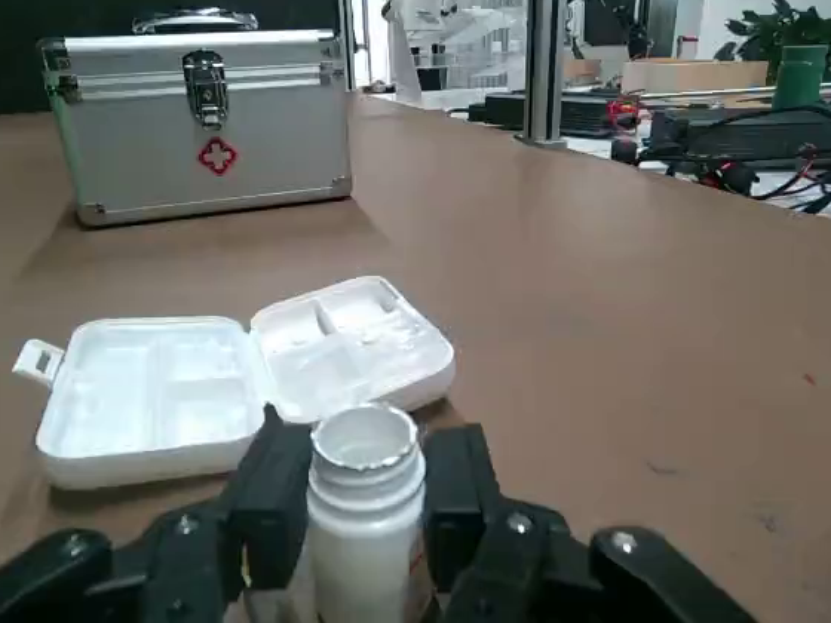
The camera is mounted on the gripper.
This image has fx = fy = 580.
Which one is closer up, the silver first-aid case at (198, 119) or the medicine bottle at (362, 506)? the medicine bottle
